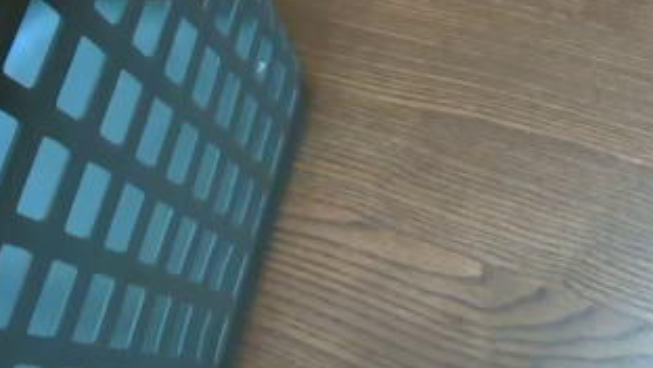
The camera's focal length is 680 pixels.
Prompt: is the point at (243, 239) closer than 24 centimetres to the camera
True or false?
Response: false

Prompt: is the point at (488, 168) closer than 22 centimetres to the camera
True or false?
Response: false

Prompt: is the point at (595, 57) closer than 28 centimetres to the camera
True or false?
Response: false

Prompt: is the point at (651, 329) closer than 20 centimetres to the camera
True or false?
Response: false

